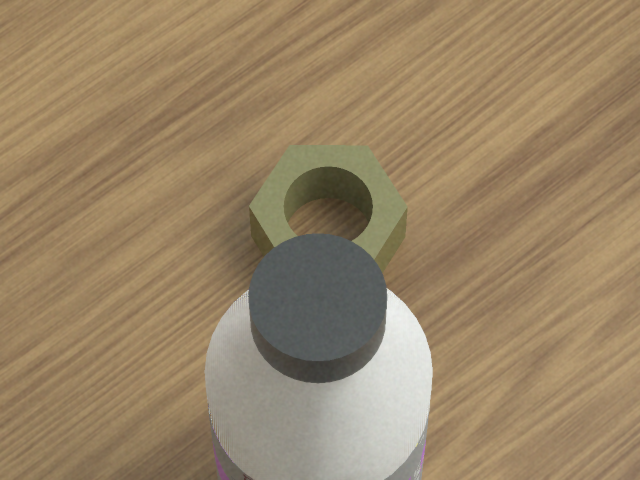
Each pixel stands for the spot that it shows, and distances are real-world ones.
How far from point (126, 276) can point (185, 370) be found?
0.03m

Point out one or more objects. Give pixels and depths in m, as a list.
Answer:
- bottle [318, 371]: 0.487 m

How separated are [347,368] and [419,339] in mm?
40

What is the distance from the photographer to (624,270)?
64.7 cm

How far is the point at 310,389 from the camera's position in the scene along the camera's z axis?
49.9 centimetres

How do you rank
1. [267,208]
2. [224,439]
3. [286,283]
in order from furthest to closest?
[267,208] > [224,439] > [286,283]

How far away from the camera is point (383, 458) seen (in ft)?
1.70

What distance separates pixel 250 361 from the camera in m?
0.51

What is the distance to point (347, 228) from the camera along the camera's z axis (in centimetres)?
65.3

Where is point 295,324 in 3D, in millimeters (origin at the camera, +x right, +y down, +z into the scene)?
(-5, 18, 485)

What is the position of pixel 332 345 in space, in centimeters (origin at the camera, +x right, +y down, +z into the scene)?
(0.3, 2.2, 48.3)

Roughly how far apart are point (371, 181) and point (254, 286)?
153 mm

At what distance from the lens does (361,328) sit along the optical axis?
0.48m

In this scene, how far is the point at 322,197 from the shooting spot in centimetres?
65.7

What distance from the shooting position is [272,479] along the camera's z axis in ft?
1.72

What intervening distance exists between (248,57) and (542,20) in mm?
89

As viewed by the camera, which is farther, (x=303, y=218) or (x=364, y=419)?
(x=303, y=218)

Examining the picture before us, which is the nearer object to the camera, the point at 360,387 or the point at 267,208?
the point at 360,387
